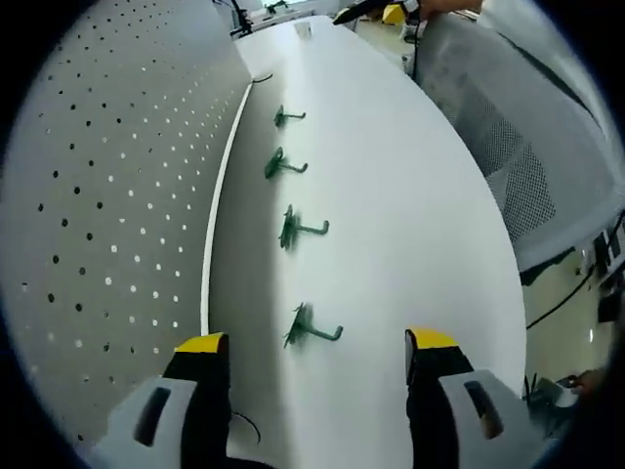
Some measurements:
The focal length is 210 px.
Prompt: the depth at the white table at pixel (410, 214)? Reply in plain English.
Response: Roughly 194 mm from the viewpoint.

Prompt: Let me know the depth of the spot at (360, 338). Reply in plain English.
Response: Its depth is about 164 mm.

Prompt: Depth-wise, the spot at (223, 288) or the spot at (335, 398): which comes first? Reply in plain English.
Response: The nearer one is the spot at (335, 398).

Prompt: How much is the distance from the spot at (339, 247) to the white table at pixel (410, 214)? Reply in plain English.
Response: approx 81 mm

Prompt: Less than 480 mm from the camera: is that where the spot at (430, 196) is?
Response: Yes

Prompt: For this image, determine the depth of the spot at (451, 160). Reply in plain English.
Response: Depth: 204 mm.

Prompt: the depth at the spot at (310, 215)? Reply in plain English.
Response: It's 220 mm away.

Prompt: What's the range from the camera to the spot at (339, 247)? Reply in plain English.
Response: Close to 199 mm.

